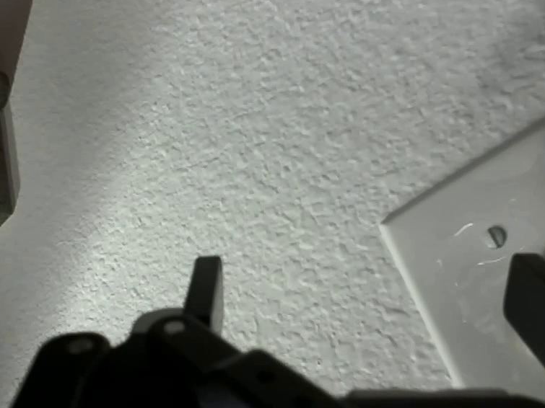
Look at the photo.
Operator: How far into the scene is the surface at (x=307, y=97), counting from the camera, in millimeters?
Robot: 238 millimeters
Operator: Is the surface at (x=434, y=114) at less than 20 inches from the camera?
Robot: yes
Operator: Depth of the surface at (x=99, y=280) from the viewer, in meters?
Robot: 0.313 meters
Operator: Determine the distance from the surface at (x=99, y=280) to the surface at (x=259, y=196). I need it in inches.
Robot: 5.1 inches
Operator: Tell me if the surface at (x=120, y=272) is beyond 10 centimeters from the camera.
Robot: yes
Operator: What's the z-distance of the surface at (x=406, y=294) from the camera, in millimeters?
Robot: 189 millimeters
